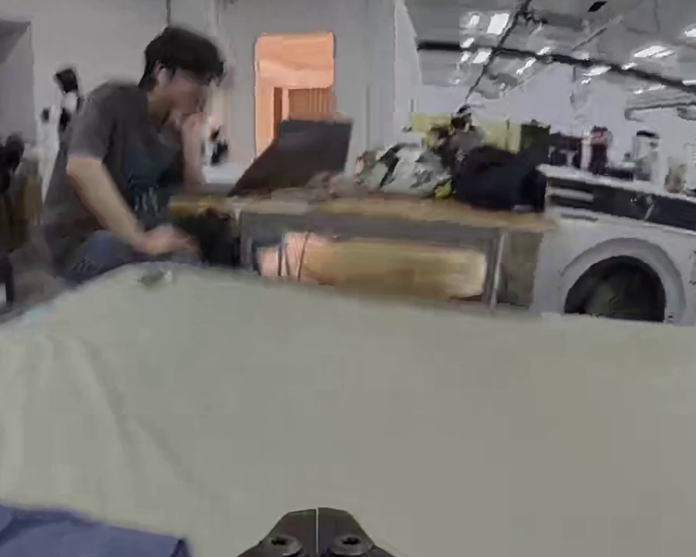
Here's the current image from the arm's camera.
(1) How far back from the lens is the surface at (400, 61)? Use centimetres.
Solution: About 597.9 centimetres.
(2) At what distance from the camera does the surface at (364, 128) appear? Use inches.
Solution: Its depth is about 230.4 inches.
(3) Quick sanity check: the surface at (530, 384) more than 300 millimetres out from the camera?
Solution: Yes
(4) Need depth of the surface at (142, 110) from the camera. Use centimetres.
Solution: Looks like 120.2 centimetres.
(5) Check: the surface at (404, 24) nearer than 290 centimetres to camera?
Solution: No
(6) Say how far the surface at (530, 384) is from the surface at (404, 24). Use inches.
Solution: roughly 263.1 inches
